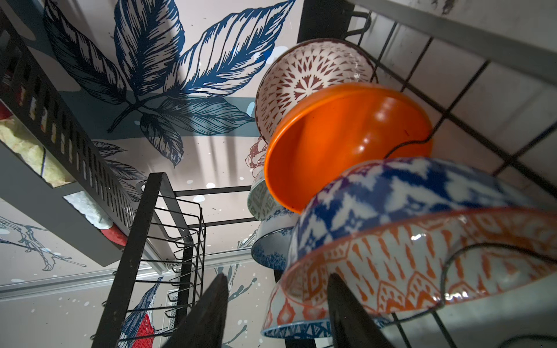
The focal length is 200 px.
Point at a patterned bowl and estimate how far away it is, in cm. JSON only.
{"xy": [322, 63], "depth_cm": 16.8}
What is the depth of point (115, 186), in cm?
34.8
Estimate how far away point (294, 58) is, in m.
0.158
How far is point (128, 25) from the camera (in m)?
0.258
